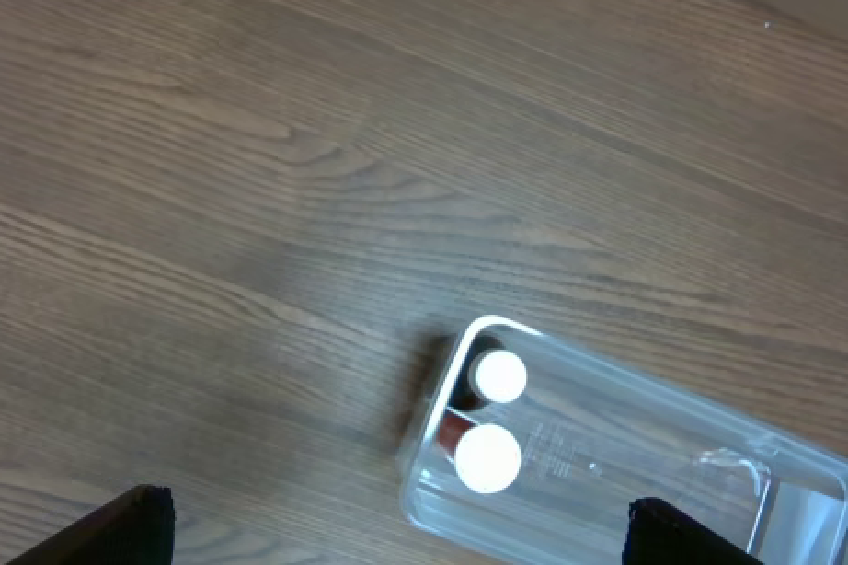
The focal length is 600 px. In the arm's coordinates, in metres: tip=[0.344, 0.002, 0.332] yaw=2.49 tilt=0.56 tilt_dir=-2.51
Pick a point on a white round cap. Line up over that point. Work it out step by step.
White round cap: pixel (488, 457)
Where the gripper would land: (313, 391)
Gap right in the image ≈ 0.082 m
Gap up in the image ≈ -0.024 m
Image right, in the arm's axes = (cos(yaw), sin(yaw)) = (cos(2.49), sin(2.49)) = (-0.795, 0.606)
Image up, in the arm's axes = (-sin(yaw), cos(yaw)) = (-0.606, -0.795)
Move = gap right × image right + gap up × image up = 0.082 × (-0.795, 0.606) + (-0.024) × (-0.606, -0.795) = (-0.051, 0.069) m
Target = tip + move = (0.344, 0.002) + (-0.051, 0.069) = (0.293, 0.071) m
Distance to move = √((-0.051)² + 0.069²) = 0.086 m
Lined up before the move (within 0.02 m)? 0.086 ≥ 0.02, so no
